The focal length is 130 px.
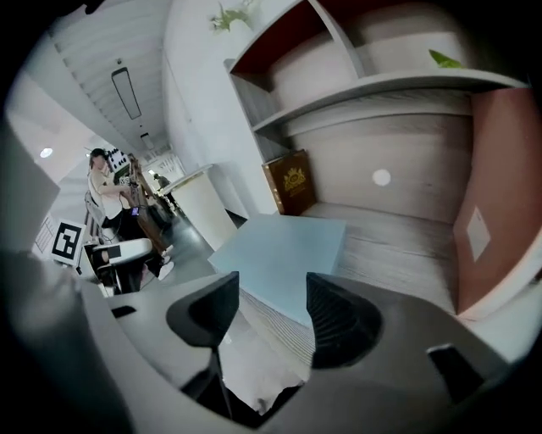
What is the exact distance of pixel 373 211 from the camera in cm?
35.1

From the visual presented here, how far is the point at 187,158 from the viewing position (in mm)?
2003

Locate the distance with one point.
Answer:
[105, 191]

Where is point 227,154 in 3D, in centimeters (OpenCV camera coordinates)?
(-34.9, -43.0, 87.0)

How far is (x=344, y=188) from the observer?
1.304 feet

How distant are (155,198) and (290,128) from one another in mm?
3999

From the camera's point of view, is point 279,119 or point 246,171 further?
point 246,171

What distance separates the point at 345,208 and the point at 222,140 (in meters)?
0.885

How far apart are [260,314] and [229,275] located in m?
0.214

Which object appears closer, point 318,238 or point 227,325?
point 227,325

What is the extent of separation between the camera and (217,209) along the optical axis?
37.63 inches

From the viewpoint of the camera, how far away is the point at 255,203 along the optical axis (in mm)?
1008

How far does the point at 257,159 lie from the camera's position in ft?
2.174

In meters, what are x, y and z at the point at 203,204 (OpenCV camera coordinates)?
(-0.516, -0.057, 0.862)

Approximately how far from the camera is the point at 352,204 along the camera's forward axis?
1.333 feet

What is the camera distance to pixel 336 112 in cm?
26.3

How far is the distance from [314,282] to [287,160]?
1.222 ft

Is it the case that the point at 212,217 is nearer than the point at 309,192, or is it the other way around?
the point at 309,192
